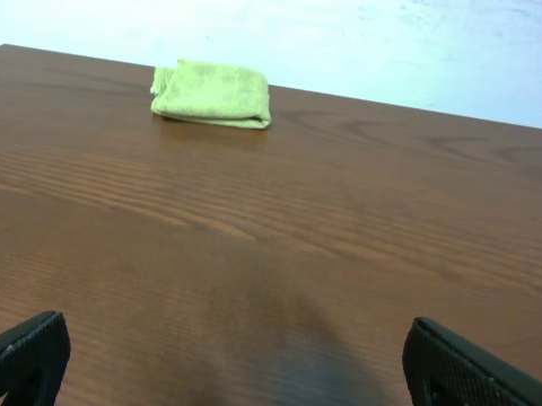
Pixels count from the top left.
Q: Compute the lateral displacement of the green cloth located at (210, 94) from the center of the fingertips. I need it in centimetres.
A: Close to 3.1 centimetres to the left.
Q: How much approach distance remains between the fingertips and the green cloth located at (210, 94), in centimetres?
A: The green cloth located at (210, 94): 41.9 centimetres.
